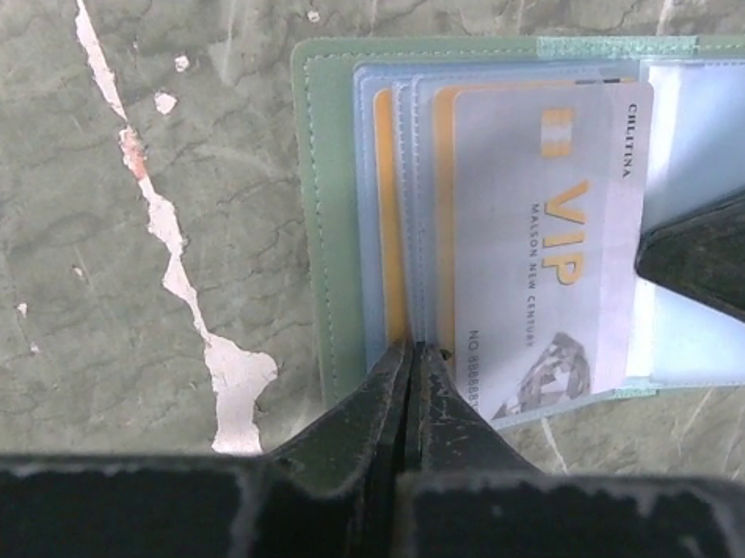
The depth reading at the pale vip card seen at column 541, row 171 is 154 mm.
